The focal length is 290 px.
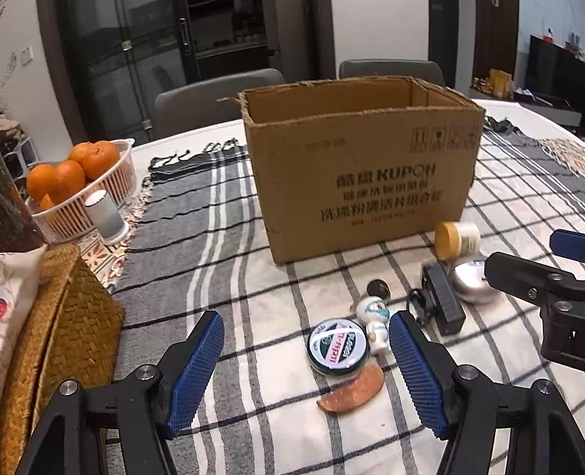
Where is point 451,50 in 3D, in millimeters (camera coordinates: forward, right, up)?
(2279, 1661, 2000)

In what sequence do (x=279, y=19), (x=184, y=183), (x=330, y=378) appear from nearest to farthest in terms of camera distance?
(x=330, y=378) → (x=184, y=183) → (x=279, y=19)

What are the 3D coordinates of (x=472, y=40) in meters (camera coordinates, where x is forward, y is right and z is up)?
(1.934, 1.715, 1.928)

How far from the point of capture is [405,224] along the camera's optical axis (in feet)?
0.97

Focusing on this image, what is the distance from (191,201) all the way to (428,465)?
43.0 cm

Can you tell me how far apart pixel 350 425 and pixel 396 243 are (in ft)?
0.66

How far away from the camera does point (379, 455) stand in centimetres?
15.6

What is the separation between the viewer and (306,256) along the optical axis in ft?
0.99

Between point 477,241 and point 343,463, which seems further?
point 477,241

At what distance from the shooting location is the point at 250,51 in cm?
278.8

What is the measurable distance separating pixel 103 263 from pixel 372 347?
1.164 feet

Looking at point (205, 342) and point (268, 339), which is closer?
point (205, 342)

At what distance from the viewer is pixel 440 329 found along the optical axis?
21.8 centimetres

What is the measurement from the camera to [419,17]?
118.2 cm

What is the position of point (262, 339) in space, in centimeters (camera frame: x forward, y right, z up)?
(24.1, -2.6, -8.9)

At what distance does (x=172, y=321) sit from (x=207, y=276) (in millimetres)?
65

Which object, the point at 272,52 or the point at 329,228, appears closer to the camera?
the point at 329,228

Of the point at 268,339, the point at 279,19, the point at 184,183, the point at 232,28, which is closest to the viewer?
the point at 268,339

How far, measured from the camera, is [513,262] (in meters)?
0.11

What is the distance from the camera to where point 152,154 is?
23.72 inches

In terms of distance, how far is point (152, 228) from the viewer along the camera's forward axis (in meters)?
0.38

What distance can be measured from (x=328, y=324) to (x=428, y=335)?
0.296 ft

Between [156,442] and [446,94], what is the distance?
1.225 ft
